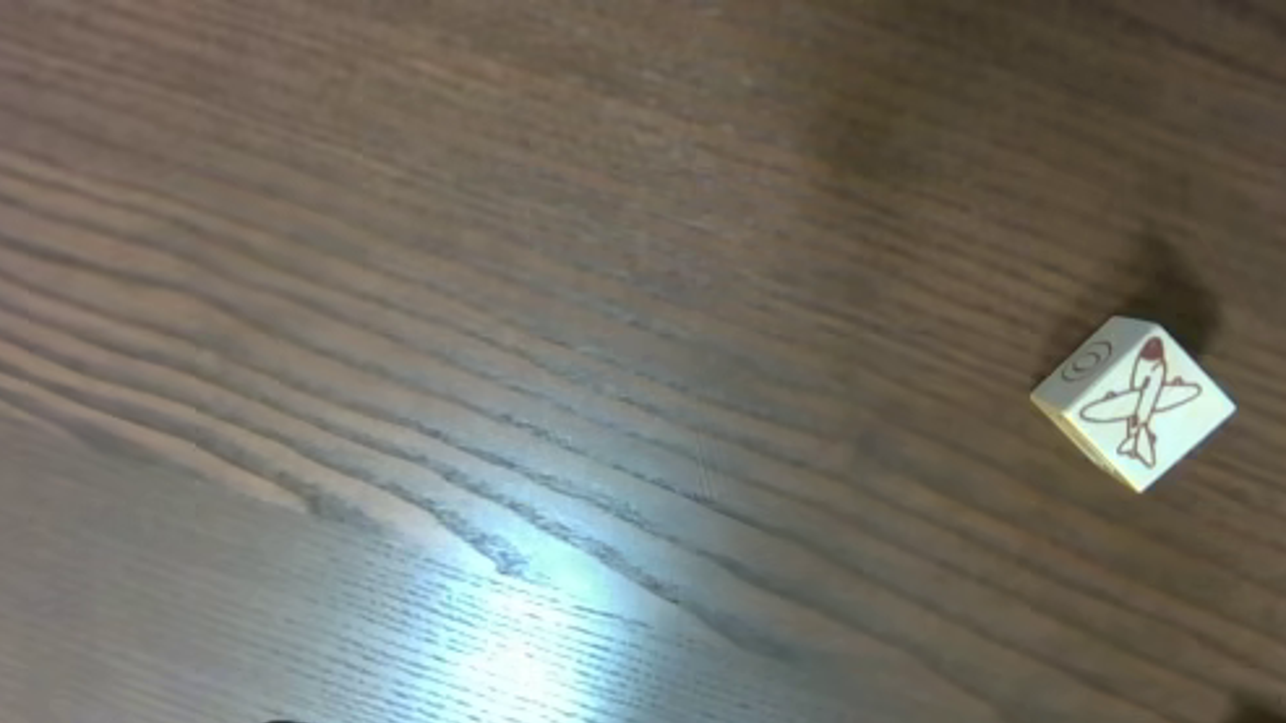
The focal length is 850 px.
Tell me the width of the block @ (1133, 403) in the real world. Reply in plain English.
37 mm, roughly.
